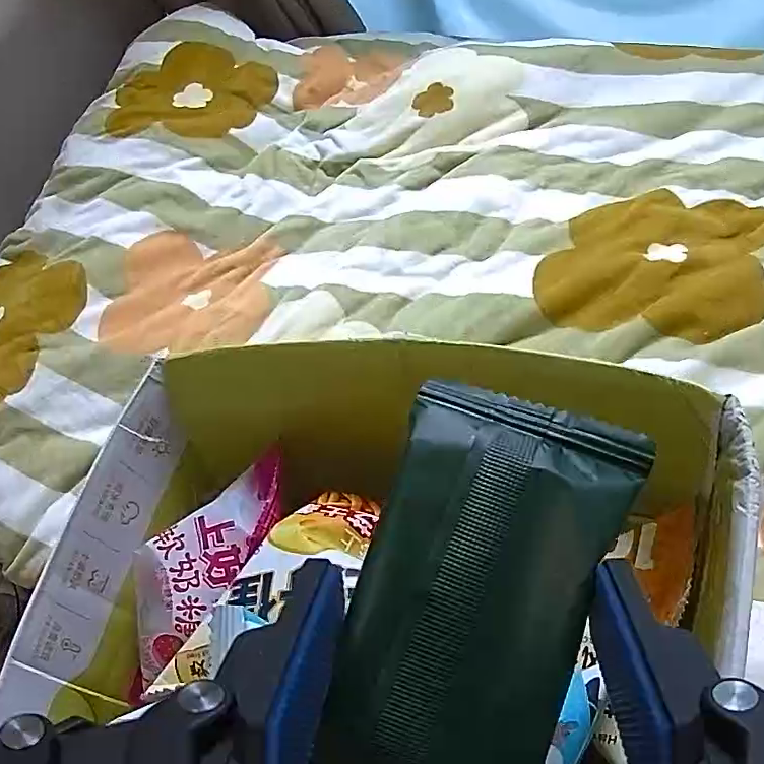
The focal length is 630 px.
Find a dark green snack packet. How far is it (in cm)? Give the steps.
Pixel: (471, 621)
Edges: (359, 581), (575, 659)
Size in the image = √((575 - 359)² + (659 - 581)²) = 230 px
Physical size ≈ 4.5 cm
Distance = focal length · physical size / size in the image = 630 · 4.5 / 230 = 12.3 cm
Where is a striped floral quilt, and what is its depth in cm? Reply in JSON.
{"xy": [563, 214], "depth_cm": 70.3}
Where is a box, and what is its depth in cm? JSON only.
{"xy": [299, 387], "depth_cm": 24.8}
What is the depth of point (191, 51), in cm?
93.2
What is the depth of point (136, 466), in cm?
24.9
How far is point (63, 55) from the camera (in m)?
0.910
